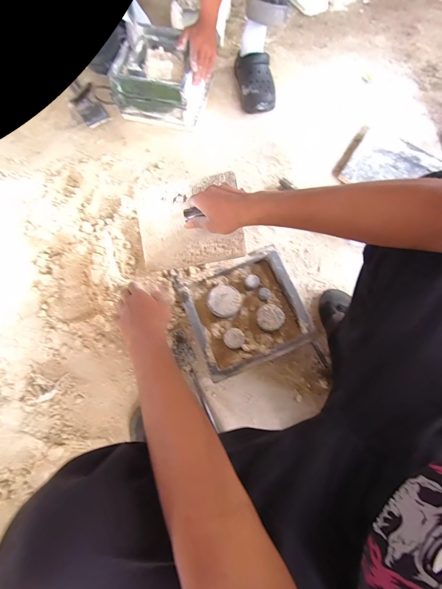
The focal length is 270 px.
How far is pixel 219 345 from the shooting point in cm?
58.6

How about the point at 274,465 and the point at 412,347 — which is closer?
the point at 274,465

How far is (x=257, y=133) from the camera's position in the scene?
33.13 inches

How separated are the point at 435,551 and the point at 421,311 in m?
0.240

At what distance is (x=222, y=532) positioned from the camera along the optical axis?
0.619 ft

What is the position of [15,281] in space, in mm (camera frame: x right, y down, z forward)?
(-524, -32, 678)

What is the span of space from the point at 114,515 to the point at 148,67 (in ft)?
3.230

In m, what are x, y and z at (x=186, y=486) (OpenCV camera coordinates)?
(-0.028, 0.154, 0.214)

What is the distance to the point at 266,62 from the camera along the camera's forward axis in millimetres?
788

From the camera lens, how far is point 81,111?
0.847 metres

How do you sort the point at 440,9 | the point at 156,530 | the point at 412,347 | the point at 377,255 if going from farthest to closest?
the point at 440,9, the point at 377,255, the point at 412,347, the point at 156,530

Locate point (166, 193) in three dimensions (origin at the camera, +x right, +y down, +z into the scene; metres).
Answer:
(-0.107, -0.201, 0.526)

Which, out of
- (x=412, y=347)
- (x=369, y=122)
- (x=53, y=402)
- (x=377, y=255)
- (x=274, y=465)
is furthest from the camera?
(x=369, y=122)

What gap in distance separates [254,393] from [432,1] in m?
1.598

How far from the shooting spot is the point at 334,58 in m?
0.915

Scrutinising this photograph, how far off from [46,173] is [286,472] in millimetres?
994

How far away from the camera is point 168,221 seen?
530 millimetres

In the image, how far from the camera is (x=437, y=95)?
0.896 meters

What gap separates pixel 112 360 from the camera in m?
0.678

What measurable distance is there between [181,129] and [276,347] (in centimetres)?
71.9

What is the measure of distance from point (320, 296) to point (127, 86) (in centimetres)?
79.7

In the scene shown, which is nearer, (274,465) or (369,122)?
(274,465)

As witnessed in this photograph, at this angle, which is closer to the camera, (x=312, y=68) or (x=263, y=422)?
(x=263, y=422)
